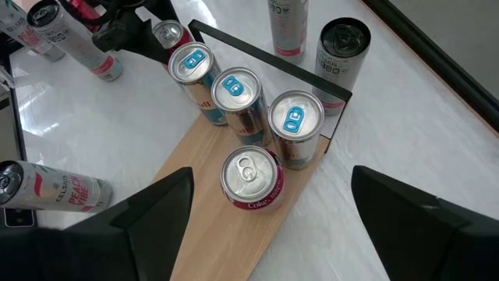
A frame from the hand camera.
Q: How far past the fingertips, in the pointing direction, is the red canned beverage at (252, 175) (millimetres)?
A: 115 mm.
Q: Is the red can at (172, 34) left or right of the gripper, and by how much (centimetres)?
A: 11.7 cm left.
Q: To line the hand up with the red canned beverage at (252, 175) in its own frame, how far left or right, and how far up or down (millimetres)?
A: 8 mm left / 58 mm down.
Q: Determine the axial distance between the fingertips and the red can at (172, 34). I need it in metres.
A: 0.282 m.
